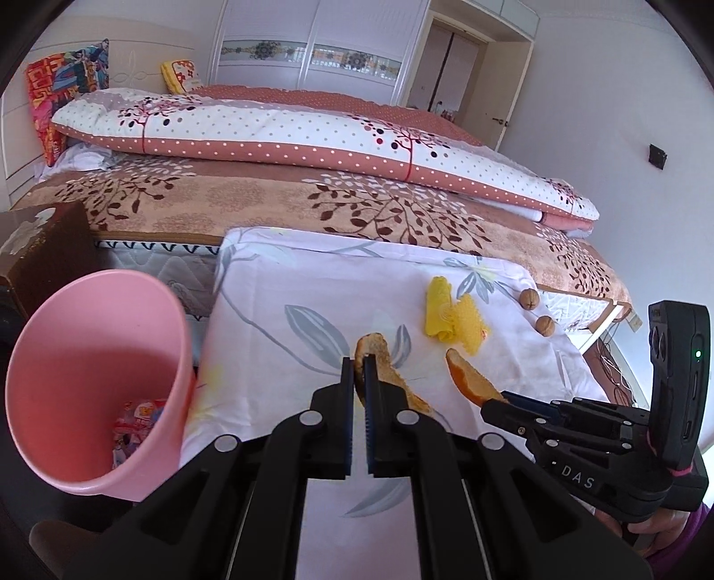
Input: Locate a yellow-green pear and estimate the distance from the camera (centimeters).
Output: Not in view.
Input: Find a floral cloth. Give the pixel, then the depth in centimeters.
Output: (276, 339), 24.7 centimetres
